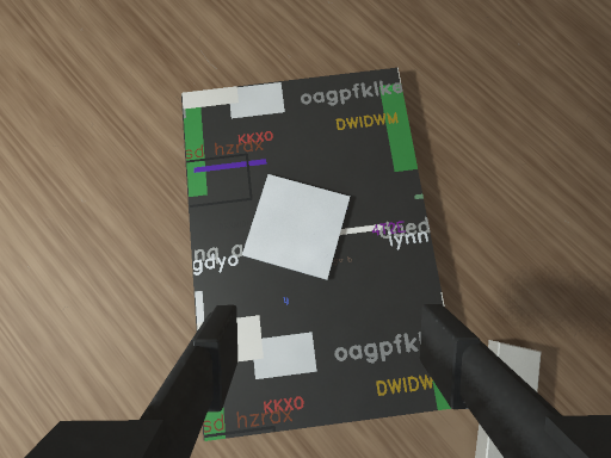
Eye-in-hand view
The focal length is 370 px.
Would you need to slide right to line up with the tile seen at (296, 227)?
Nope
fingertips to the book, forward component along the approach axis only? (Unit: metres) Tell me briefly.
Still 0.106 metres.
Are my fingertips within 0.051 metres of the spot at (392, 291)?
Nope
